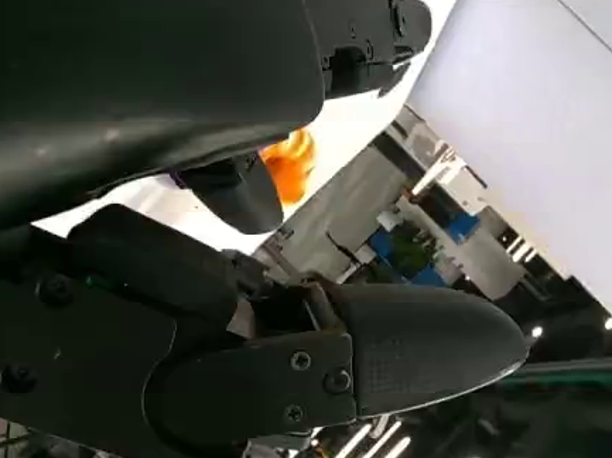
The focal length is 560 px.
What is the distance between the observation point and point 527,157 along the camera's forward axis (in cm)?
79.7

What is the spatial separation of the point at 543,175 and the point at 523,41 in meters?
0.217

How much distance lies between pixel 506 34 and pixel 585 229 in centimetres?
31.6

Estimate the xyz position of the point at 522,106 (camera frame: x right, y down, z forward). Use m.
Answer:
(0.288, -0.163, 0.737)

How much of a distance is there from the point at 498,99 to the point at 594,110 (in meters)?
0.147

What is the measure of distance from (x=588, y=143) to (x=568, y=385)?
3189 millimetres

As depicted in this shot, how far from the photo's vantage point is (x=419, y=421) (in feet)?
12.856

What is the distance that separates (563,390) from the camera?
11.185ft

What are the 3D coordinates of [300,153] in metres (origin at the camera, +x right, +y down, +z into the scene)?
(-0.005, -0.071, 0.535)

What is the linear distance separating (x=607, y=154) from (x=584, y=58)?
0.134 metres

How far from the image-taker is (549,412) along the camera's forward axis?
3426mm

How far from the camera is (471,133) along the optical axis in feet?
2.828

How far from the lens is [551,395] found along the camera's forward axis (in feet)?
11.396

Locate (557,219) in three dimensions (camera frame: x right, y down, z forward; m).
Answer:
(0.385, -0.014, 0.837)

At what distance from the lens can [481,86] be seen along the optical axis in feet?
2.541

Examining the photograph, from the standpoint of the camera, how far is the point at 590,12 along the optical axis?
564 millimetres

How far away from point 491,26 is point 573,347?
3453mm

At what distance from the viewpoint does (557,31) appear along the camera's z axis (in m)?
0.613
